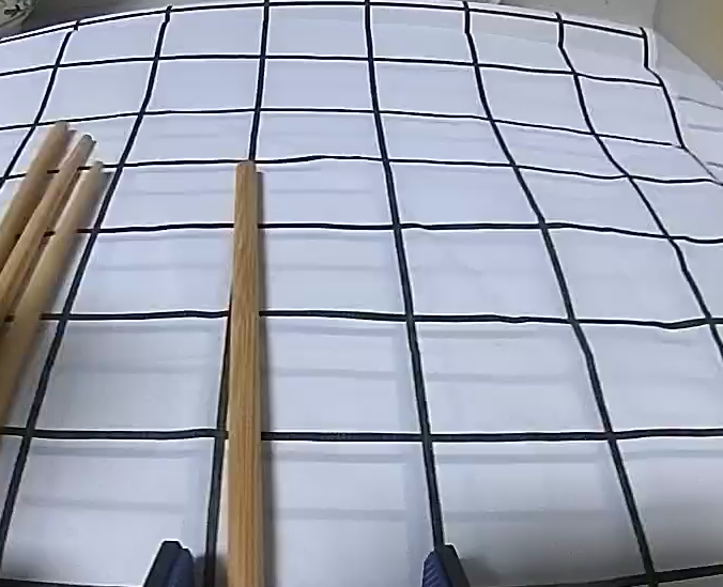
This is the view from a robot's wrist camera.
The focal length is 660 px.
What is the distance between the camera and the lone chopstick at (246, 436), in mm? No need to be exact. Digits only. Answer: 142
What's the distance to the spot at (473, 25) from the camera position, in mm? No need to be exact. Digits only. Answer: 299
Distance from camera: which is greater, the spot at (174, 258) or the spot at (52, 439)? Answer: spot at (174, 258)
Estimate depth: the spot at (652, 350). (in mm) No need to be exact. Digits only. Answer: 174
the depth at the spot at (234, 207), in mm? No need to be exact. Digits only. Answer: 209
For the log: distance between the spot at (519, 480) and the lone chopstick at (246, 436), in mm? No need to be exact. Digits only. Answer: 63
